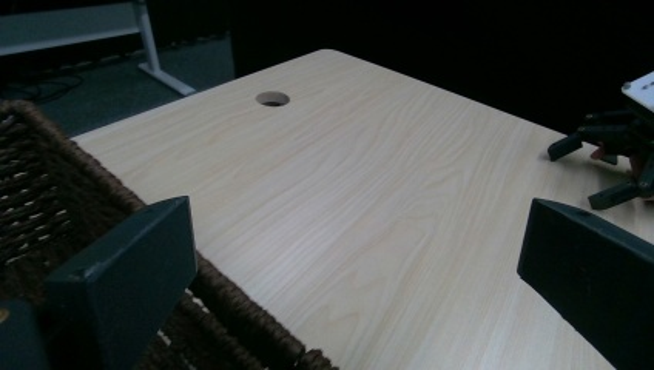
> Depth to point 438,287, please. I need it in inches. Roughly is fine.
Looks like 11 inches.
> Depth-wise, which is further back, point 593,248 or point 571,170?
Point 571,170 is more distant.
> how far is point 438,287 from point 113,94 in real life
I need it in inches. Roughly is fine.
Looks like 80 inches.
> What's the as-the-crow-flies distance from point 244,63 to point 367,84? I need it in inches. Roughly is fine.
roughly 45 inches
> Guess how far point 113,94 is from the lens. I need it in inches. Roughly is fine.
I'd say 70 inches.
